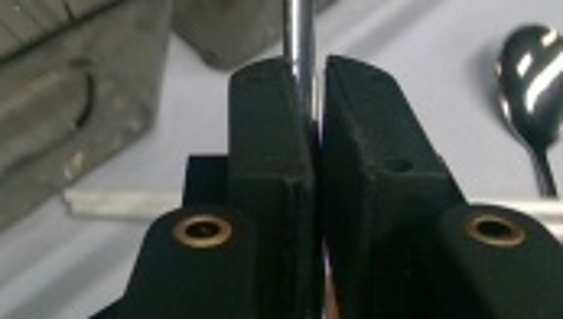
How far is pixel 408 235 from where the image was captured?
0.270 ft

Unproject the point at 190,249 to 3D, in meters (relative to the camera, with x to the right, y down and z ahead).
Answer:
(-0.009, 0.009, 0.071)

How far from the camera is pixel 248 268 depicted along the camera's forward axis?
68 mm

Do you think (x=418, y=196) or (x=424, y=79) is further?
(x=424, y=79)

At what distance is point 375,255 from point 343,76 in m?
0.034

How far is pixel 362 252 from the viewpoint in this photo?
0.083 m

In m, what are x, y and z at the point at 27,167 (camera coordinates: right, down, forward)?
(-0.072, 0.002, 0.198)

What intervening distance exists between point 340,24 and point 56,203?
13.9 centimetres

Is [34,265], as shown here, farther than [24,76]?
Yes

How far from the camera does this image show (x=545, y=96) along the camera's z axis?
0.918ft

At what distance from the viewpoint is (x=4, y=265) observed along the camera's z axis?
0.212 meters

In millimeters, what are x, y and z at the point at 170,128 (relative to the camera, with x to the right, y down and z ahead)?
(-40, -11, 251)

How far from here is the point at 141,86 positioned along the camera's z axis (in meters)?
0.216

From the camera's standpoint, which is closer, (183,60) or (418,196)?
(418,196)

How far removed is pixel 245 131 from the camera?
9.0 centimetres

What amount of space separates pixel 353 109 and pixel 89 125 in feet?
0.430

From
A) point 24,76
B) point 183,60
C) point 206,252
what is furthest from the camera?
point 183,60

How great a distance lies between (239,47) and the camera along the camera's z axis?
25.9cm

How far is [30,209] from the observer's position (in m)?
0.219

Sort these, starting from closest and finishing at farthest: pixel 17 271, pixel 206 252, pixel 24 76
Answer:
pixel 206 252 < pixel 24 76 < pixel 17 271

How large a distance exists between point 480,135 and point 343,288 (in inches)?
8.09

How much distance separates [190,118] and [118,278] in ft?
0.210

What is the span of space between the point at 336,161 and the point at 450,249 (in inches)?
0.94
